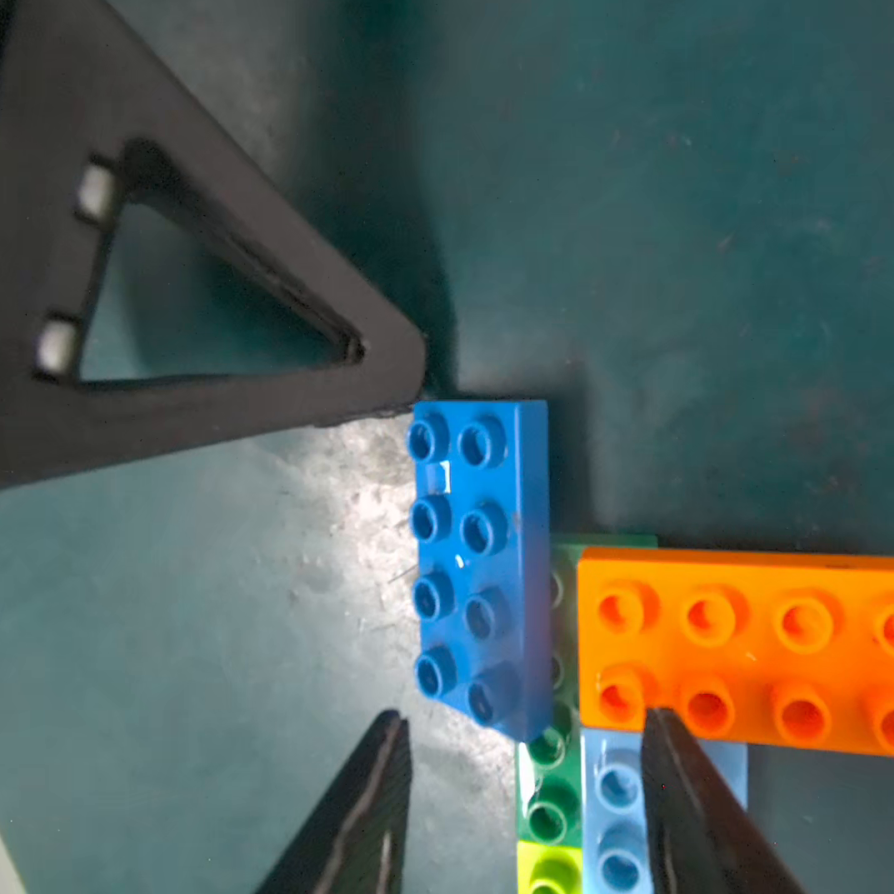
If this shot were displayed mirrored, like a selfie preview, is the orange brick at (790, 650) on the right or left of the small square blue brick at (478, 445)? left
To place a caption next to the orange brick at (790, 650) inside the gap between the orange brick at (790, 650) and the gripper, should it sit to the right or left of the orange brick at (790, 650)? left
